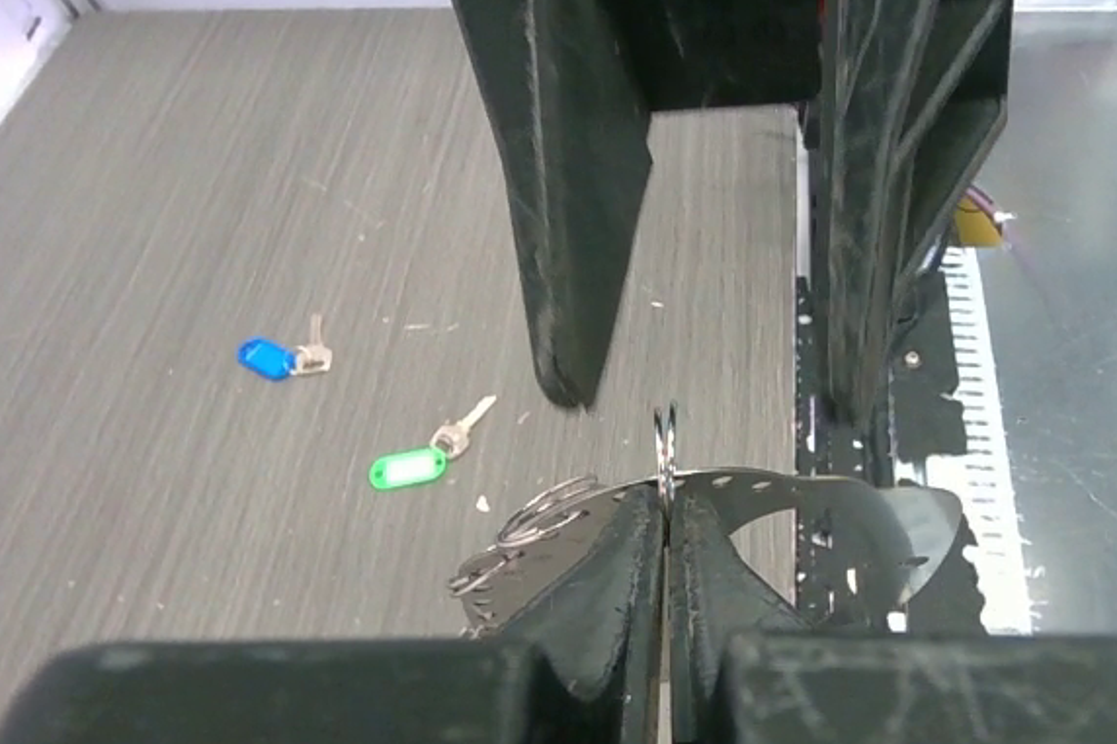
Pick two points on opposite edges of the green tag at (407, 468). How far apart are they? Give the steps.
Physical size ~ 5.0 cm
Edges: (369, 476), (446, 461)
Apparent size = sqrt((446 - 369)**2 + (476 - 461)**2) = 78 px
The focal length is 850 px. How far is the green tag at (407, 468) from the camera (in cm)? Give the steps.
Distance = focal length * physical size / apparent size = 850 * 5.0 / 78 = 54.5 cm
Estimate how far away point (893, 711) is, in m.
0.03
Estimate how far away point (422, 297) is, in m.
0.61
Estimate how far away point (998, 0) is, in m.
0.14
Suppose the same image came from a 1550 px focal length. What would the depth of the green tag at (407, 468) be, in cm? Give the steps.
Distance = focal length * physical size / apparent size = 1550 * 5.0 / 78 = 99.4 cm
